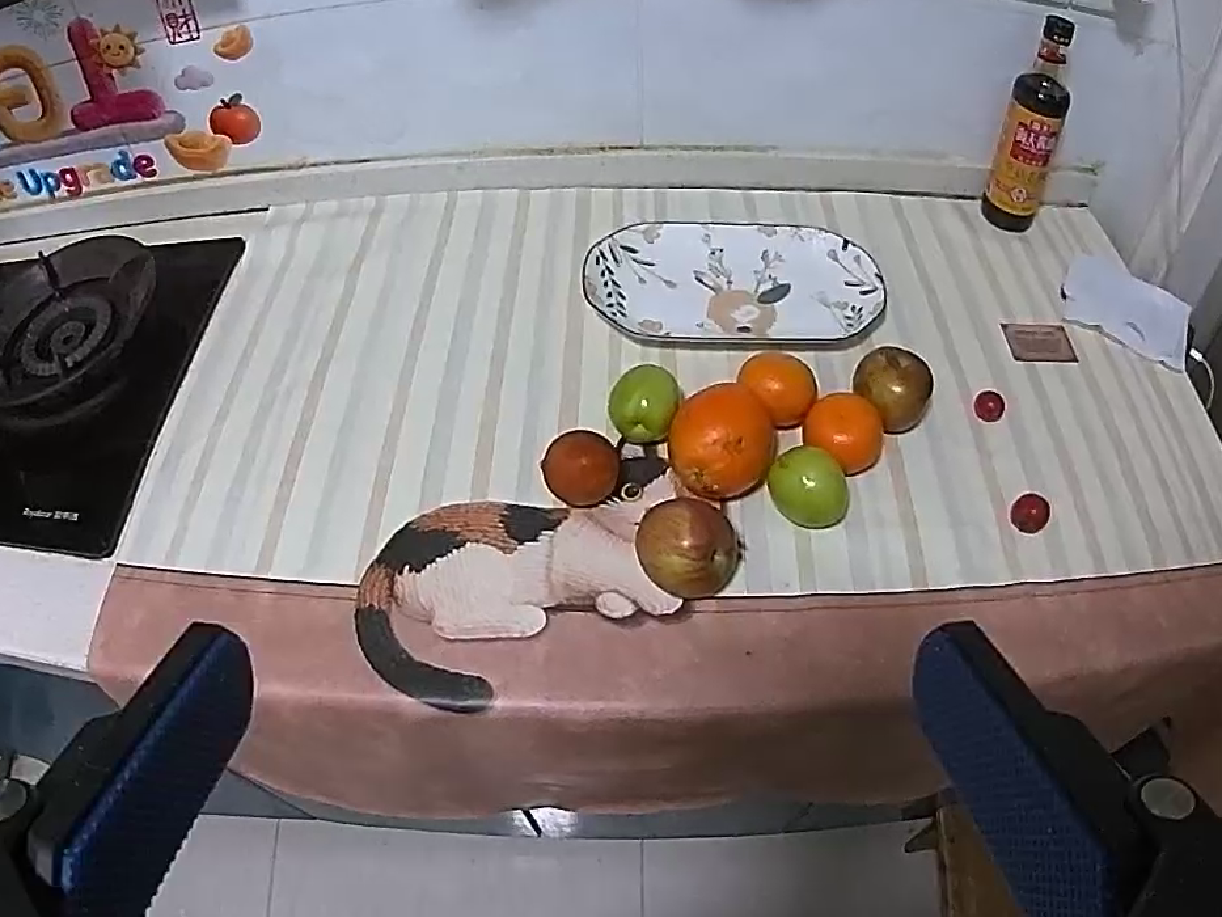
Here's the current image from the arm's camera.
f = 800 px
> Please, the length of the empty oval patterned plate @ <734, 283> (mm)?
Roughly 285 millimeters.
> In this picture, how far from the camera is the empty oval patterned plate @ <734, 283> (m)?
Roughly 0.729 meters.
